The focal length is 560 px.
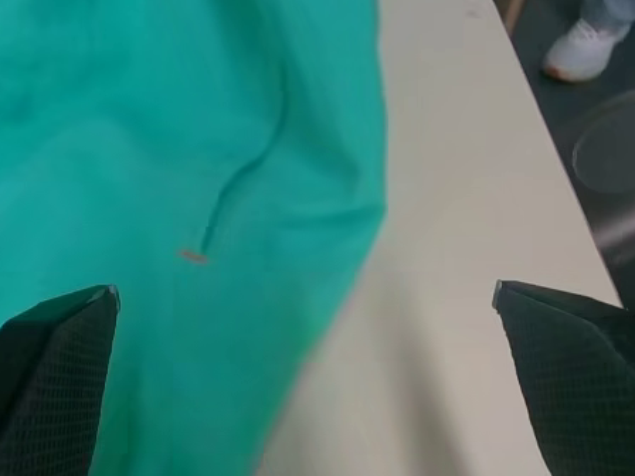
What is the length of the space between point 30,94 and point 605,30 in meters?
1.213

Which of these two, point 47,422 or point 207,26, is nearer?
point 47,422

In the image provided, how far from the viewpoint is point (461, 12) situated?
21.4cm

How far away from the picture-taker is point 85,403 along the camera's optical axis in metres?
0.081

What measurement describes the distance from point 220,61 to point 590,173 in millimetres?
254

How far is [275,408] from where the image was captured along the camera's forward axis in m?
0.136

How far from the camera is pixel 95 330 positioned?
8.7 centimetres

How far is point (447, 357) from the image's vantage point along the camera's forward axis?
0.478 ft

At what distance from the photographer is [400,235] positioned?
0.529ft

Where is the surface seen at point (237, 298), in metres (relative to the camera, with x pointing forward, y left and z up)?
(0.145, 0.021, -0.016)

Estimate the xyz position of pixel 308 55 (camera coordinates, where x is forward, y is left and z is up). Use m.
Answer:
(0.167, 0.003, 0.054)

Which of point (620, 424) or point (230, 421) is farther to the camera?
point (230, 421)

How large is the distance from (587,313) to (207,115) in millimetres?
122

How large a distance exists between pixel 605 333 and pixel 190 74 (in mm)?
138

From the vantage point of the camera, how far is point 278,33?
16.9cm

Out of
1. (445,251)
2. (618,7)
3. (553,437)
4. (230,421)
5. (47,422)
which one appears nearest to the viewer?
(47,422)

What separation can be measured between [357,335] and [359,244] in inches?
1.02

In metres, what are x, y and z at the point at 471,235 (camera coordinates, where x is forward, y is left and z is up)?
(0.164, -0.043, 0.000)

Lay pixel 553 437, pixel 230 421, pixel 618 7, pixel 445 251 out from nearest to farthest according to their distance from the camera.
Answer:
pixel 553 437 < pixel 230 421 < pixel 445 251 < pixel 618 7

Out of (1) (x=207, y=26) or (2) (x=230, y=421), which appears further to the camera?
(1) (x=207, y=26)

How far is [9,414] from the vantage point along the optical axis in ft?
0.190

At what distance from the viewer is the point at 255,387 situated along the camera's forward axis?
137mm

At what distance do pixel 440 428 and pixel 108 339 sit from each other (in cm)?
8.3
